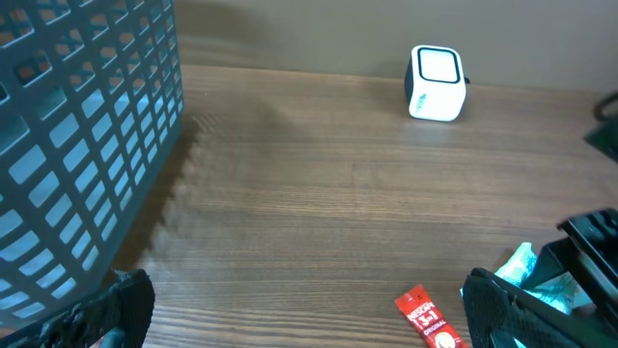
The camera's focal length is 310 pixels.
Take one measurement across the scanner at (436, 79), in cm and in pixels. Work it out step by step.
True size ≈ 13.8 cm
Endpoints: (431, 120), (441, 47)
Size in the image = sqrt((441 - 431)^2 + (120 - 47)^2) = 74 px
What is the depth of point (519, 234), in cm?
38.8
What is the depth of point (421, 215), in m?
0.400
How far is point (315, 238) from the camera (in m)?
0.363
